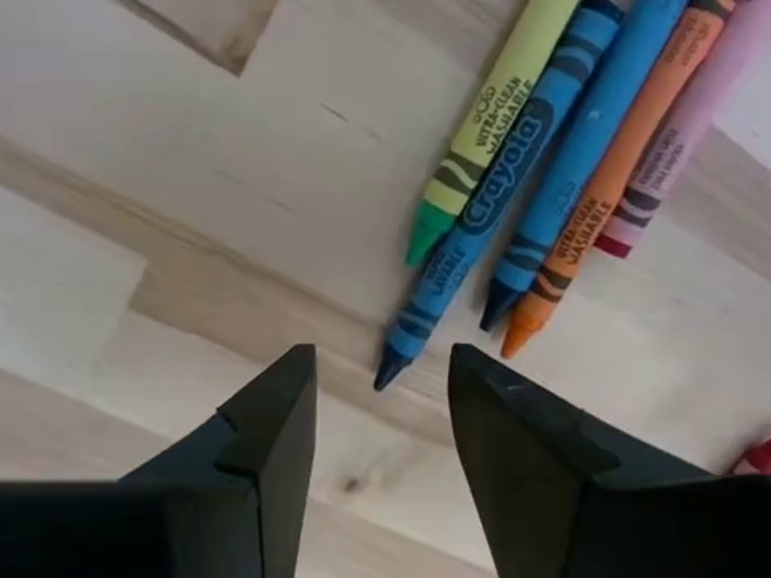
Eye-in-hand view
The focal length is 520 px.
(1) Which side of the pink crayon at pixel (667, 153) do I put my fingers on to slide it farther from the gripper, right or left, in the camera view?
Solution: left
(2) Would rotating the camera to the left push the pink crayon at pixel (667, 153) further from the centre of view?
Solution: yes
